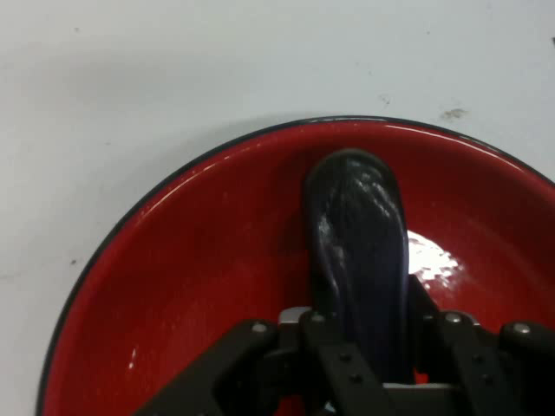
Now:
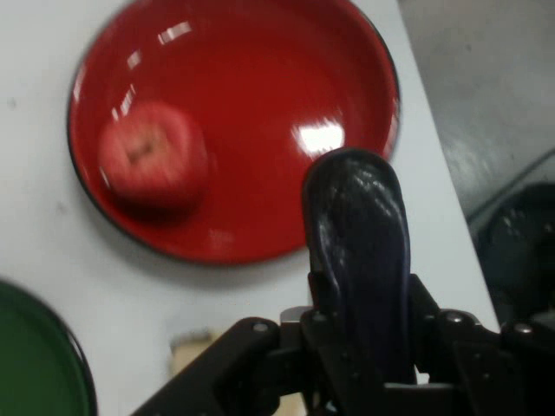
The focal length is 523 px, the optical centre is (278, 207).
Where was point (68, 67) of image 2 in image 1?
[64, 286]
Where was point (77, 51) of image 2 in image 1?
[83, 257]
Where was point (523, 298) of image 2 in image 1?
out of view
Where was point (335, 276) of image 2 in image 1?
moved
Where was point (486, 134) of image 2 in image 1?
out of view
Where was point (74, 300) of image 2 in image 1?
out of view
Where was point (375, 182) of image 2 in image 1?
moved
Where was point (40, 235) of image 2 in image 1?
out of view
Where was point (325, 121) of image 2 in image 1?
out of view
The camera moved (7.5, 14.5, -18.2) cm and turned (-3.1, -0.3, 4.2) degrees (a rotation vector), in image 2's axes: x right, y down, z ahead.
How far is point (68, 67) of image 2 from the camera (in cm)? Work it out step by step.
Same point in image 1: (64, 286)
Lens distortion: small
With the camera's turn undone = (64, 286) rotated by (3.1, 0.3, -4.2) degrees = (74, 272)
Shift in y = 272 - 67 = 205 px
Pixels from centre = 272 - 207 = 65 px
Depth = (focal length * move down - pixels from centre * move ahead) / shift = (523 * 14.5 - 65 * (-18.2)) / 205 = (7583.5 - (-1183)) / 205 = 8766.5 / 205 = 42.8 cm
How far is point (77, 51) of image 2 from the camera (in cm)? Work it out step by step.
Same point in image 1: (83, 257)
Lens distortion: small
With the camera's turn undone = (83, 257) rotated by (3.1, 0.3, -4.2) degrees = (90, 242)
Shift in y = 242 - 51 = 191 px
Pixels from centre = 242 - 207 = 35 px
Depth = (focal length * move down - pixels from centre * move ahead) / shift = (523 * 14.5 - 35 * (-18.2)) / 191 = (7583.5 - (-637)) / 191 = 8220.5 / 191 = 43.0 cm
